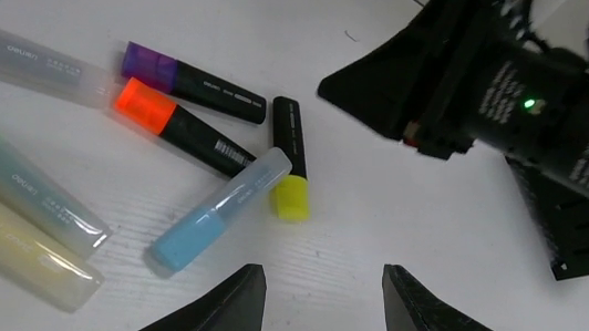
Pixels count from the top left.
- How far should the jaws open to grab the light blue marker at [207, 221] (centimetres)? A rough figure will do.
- 2 cm
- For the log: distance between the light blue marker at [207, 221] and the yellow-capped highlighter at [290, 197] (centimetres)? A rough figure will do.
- 7 cm
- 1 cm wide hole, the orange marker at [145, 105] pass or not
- no
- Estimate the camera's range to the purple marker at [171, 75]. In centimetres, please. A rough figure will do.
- 30 cm
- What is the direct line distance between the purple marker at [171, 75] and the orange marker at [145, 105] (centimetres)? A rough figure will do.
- 3 cm
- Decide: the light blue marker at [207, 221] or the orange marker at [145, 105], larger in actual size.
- the light blue marker
